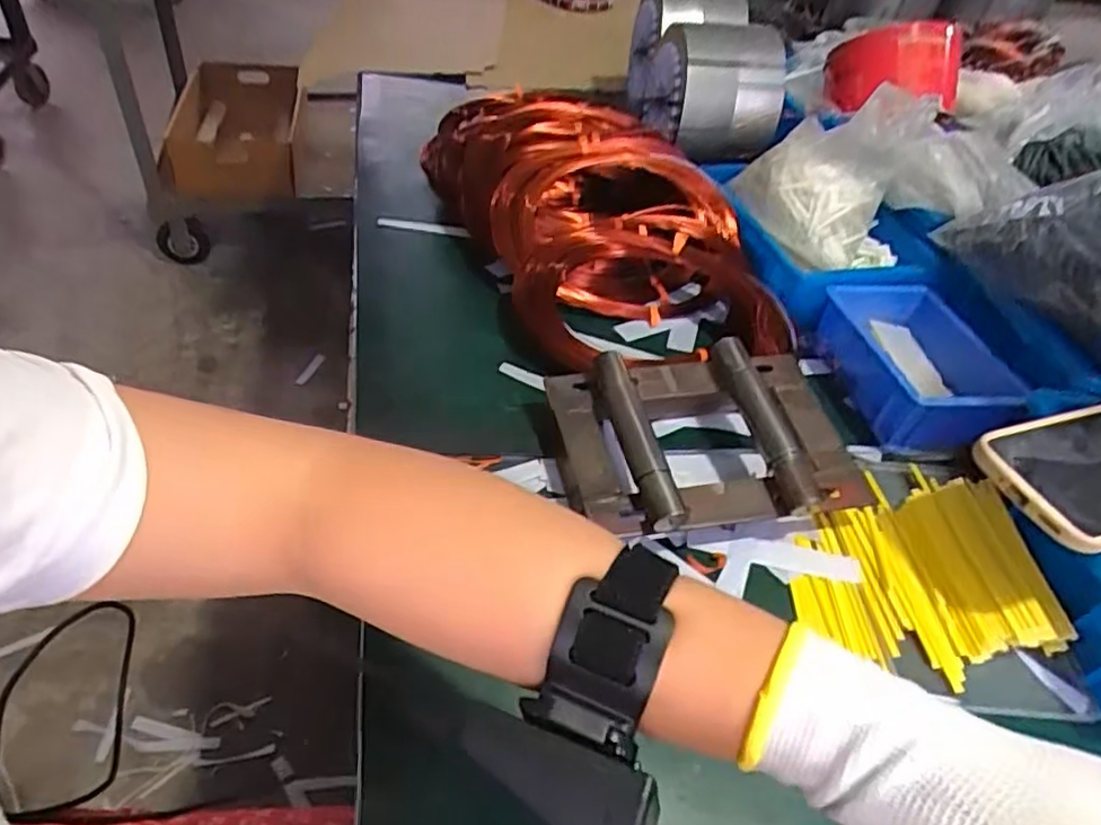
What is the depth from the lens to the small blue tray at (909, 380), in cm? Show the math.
Edges: (826, 290), (1026, 415)
Real size across the view ≈ 18.5 cm
Apparent size = √((1026 − 826)² + (415 − 290)²) = 236 px
Focal length ≈ 700 px
Depth = focal length × real size ÷ apparent size = 700 × 18.5 ÷ 236 = 54.9 cm
